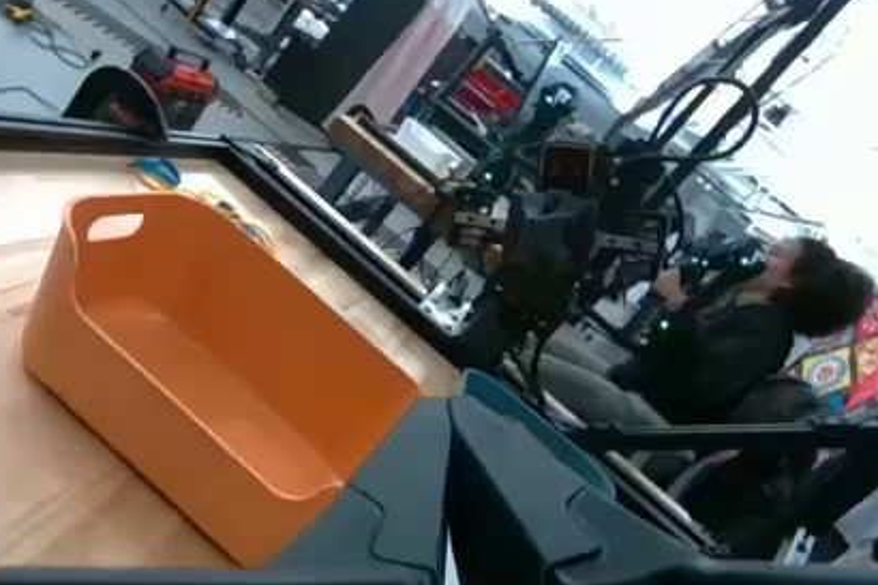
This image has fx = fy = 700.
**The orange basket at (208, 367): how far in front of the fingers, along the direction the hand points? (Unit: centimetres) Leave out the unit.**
29.6

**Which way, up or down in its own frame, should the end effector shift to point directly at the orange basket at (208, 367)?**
down

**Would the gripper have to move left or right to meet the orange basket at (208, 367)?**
left

